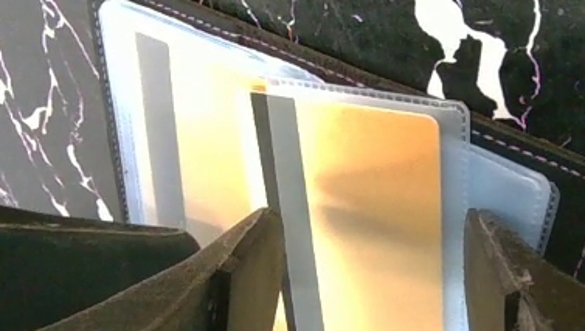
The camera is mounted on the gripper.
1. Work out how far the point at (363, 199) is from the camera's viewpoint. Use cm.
~16.2 cm
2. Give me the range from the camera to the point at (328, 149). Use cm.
~16.2 cm
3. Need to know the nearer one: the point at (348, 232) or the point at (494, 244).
the point at (494, 244)
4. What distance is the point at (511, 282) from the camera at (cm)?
~9.3 cm
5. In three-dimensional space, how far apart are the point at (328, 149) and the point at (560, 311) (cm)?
~8.7 cm
